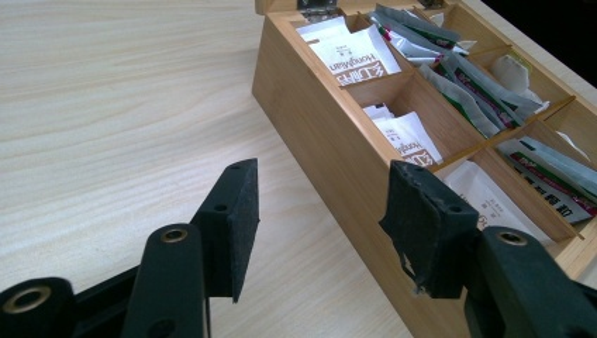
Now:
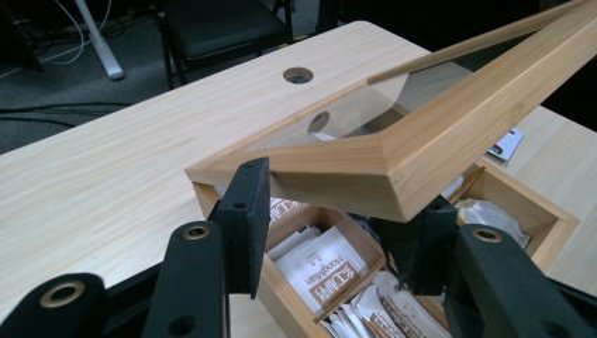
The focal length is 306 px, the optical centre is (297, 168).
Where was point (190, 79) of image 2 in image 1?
out of view
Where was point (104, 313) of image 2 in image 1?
on the gripper
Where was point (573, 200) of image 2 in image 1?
out of view
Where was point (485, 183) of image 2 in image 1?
[567, 117]
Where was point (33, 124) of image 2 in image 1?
out of view
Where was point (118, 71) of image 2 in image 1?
out of view
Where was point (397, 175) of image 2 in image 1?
moved
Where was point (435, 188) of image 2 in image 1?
moved
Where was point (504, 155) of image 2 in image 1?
hidden
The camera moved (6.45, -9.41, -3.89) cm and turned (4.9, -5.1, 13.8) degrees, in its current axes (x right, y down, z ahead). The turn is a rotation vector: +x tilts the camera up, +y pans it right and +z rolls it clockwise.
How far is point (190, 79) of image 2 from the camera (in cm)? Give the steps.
Match in image 1: out of view, so can't triangulate
Estimated depth: about 149.9 cm
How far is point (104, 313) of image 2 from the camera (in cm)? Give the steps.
Match in image 1: it moves with the camera, so can't triangulate
Estimated depth: about 5.9 cm
